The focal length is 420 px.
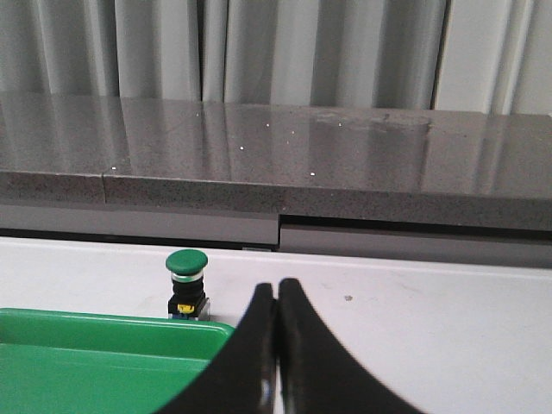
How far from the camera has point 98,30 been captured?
3.379 ft

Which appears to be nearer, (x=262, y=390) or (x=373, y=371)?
(x=262, y=390)

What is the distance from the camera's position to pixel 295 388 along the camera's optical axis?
0.070 m

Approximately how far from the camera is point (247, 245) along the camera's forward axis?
22.67 inches

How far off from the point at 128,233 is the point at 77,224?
2.76 inches

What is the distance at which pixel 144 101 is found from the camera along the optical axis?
103.7 centimetres

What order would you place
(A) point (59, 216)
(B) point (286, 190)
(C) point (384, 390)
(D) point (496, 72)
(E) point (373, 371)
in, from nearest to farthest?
(C) point (384, 390), (E) point (373, 371), (B) point (286, 190), (A) point (59, 216), (D) point (496, 72)

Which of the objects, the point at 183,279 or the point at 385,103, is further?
the point at 385,103

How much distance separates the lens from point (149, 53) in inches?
41.45

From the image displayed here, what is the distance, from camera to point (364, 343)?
0.403 meters

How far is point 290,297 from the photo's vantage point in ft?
0.328

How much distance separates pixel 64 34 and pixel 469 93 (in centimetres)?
99.2

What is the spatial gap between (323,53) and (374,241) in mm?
579

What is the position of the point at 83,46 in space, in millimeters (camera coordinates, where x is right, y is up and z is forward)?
(-477, 378, 1075)

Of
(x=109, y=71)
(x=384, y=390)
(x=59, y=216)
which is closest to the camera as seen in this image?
(x=384, y=390)

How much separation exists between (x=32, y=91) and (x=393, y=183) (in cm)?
98.8

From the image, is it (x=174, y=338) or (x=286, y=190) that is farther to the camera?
(x=286, y=190)

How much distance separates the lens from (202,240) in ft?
1.897

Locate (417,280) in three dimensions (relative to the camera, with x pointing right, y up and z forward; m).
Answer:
(0.171, -0.100, 0.508)

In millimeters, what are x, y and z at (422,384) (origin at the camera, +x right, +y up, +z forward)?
(125, -157, 360)

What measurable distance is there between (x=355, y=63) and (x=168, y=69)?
1.498ft

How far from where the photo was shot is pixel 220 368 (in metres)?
0.073

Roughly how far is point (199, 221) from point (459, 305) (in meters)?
0.327
